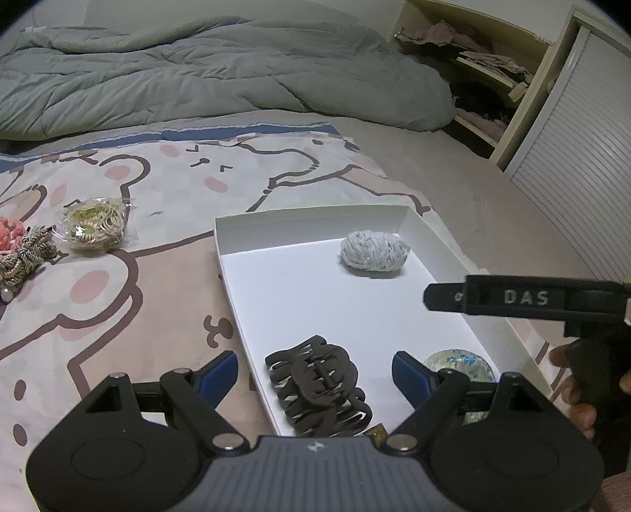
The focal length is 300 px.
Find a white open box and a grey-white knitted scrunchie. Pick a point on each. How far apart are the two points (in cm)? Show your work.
White open box: pixel (316, 221), depth ≈ 34.4 cm
Grey-white knitted scrunchie: pixel (374, 250), depth ≈ 32.1 cm
Difference in the image plane ≈ 7.5 cm
Depth difference = 34.4 - 32.1 = 2.3 cm
Distance = sqrt(difference in the image plane^2 + depth difference^2) = sqrt(7.5^2 + 2.3^2) = 7.8 cm
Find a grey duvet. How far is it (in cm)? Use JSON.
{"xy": [197, 79], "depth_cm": 54.2}
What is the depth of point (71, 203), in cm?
29.2
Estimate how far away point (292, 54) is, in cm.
75.4
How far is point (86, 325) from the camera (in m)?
0.211
